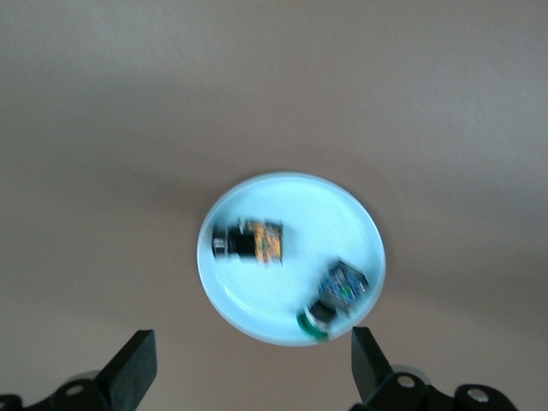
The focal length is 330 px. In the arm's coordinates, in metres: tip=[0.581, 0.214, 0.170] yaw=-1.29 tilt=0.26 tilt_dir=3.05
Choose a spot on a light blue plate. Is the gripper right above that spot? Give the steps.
Light blue plate: pixel (328, 227)
Going straight down, the gripper lands at: (283, 214)
Gap right in the image ≈ 0.045 m
Gap up in the image ≈ -0.013 m
Image right, in the arm's axes = (cos(yaw), sin(yaw)) = (cos(-1.29), sin(-1.29)) = (0.277, -0.961)
Image up, in the arm's axes = (-sin(yaw), cos(yaw)) = (0.961, 0.277)
Move = gap right · image right + gap up · image up = 0.045 · (0.277, -0.961) + (-0.013) · (0.961, 0.277) = (0.000, -0.047) m
Target = tip + move = (0.581, 0.214) + (0.000, -0.047) = (0.581, 0.167) m
Distance to move = √(0.000² + (-0.047)²) = 0.047 m
Lined up (within 0.02 m)? 0.047 ≥ 0.02, so no
